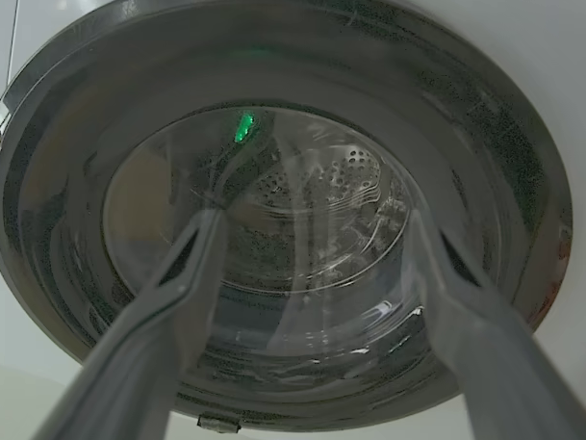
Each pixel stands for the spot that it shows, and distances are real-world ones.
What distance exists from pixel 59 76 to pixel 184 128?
0.10 meters

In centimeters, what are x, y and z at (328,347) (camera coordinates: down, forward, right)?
(13.9, 52.9, 3.8)

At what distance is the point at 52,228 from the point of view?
0.41 m

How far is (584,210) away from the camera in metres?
0.40

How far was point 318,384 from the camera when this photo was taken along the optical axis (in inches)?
20.95

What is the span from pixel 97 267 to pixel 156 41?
0.25m

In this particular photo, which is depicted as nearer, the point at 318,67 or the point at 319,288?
the point at 318,67

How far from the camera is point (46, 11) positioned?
334mm

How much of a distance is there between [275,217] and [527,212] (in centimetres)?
23.2

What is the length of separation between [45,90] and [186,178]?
0.471 ft

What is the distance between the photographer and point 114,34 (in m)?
0.29

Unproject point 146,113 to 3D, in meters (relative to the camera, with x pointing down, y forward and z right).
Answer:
(-0.076, 0.339, -0.104)

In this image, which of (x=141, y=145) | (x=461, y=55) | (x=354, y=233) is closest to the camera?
(x=461, y=55)

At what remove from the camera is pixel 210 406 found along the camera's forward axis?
54.4 centimetres

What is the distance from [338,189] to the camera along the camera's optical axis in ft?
1.48

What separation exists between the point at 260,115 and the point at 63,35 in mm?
153

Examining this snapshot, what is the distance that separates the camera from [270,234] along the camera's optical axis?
49.3 cm

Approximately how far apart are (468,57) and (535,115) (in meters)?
0.06

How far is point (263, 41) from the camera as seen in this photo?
28.9cm

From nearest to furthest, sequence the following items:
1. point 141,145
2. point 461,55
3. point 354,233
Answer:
point 461,55 < point 141,145 < point 354,233

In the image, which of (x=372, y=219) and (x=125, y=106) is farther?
(x=372, y=219)

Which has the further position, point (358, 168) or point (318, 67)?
point (358, 168)

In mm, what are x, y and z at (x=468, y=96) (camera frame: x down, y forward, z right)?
(-79, 299, 112)
